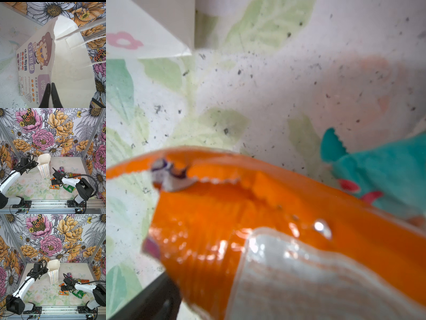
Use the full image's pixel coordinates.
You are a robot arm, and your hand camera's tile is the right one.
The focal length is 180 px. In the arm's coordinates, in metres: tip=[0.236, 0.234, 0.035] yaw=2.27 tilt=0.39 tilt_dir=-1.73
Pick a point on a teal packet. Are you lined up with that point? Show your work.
Teal packet: at (381, 166)
Going straight down, the gripper lands at: (280, 244)
Offset right in the picture ≈ 0.039 m
Offset up in the picture ≈ 0.059 m
Picture right, in the arm's axes = (cos(yaw), sin(yaw)) = (cos(2.27), sin(2.27)) = (-0.644, 0.765)
Picture up, in the arm's axes = (-sin(yaw), cos(yaw)) = (-0.765, -0.644)
Move = offset right × picture right + offset up × picture up = 0.039 × (-0.644, 0.765) + 0.059 × (-0.765, -0.644) = (-0.070, -0.008) m
Target = tip + move = (0.236, 0.234) + (-0.070, -0.008) = (0.166, 0.226) m
Distance to move = √((-0.070)² + (-0.008)²) = 0.070 m
Lined up (within 0.02 m)? 0.070 ≥ 0.02, so no
